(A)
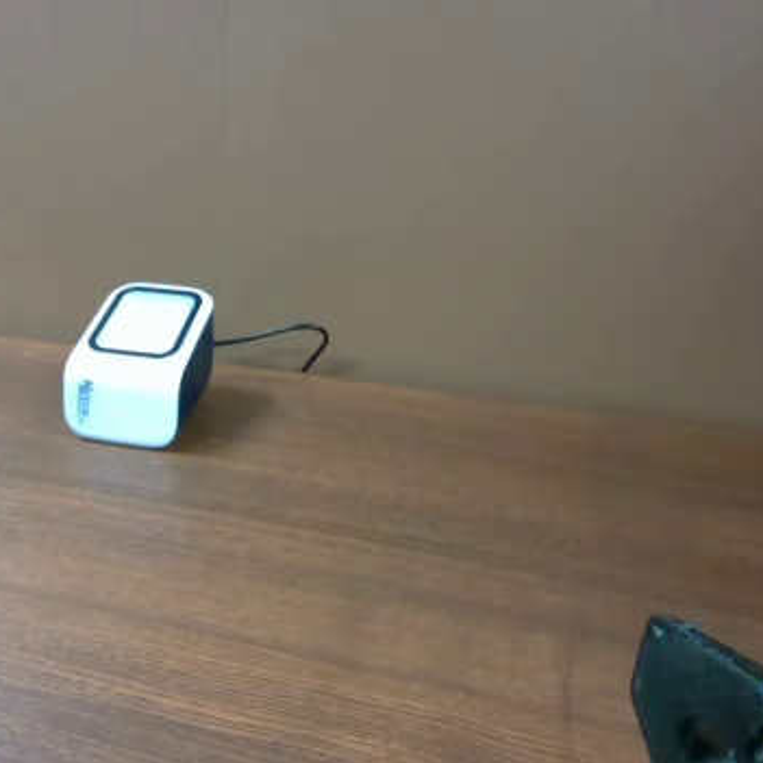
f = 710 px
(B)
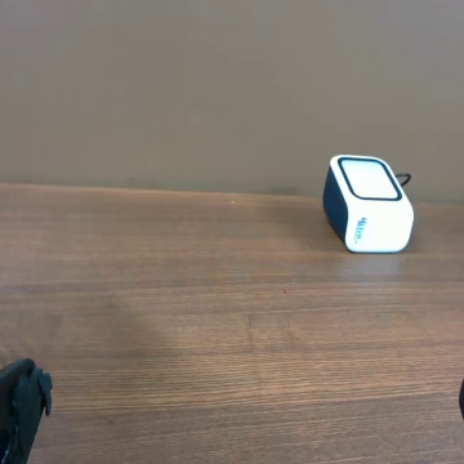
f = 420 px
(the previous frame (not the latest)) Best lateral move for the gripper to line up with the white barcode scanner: left.
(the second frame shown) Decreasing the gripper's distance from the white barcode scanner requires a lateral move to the right.
